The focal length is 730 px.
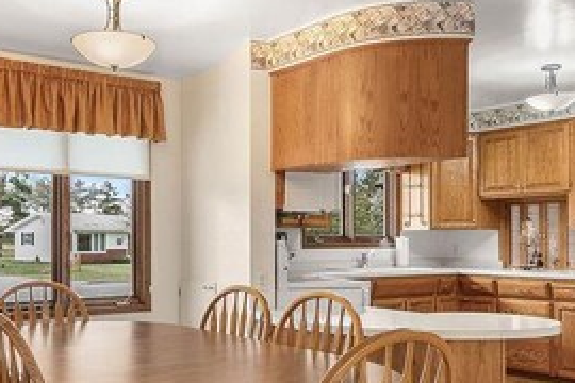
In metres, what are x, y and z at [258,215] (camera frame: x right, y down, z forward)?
(-0.18, 0.15, 4.41)

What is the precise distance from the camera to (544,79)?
546cm

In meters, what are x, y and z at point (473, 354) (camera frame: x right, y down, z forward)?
(0.90, 0.80, 3.56)

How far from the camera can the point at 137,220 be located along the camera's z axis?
16.2 feet

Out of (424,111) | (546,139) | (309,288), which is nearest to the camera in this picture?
(424,111)

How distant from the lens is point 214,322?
3.32m

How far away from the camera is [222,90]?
4695 millimetres

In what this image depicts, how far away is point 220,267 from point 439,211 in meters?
2.77

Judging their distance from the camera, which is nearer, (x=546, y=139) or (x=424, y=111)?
(x=424, y=111)

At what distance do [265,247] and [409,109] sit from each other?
1.21 metres

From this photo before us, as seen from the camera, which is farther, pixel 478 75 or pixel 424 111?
pixel 478 75

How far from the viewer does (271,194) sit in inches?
176

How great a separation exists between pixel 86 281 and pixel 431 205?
10.9 feet

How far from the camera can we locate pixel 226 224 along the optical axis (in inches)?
181

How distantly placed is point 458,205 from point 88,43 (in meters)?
4.28

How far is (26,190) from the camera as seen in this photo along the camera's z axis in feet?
14.8

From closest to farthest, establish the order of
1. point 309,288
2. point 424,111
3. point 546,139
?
1. point 424,111
2. point 309,288
3. point 546,139

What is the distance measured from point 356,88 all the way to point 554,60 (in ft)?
5.51

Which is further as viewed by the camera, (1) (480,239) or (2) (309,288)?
(1) (480,239)

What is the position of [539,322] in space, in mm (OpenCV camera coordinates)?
(1248, 657, 3669)

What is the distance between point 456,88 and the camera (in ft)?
13.0

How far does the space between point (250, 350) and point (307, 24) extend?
2145mm

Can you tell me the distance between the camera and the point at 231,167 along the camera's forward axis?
459 cm
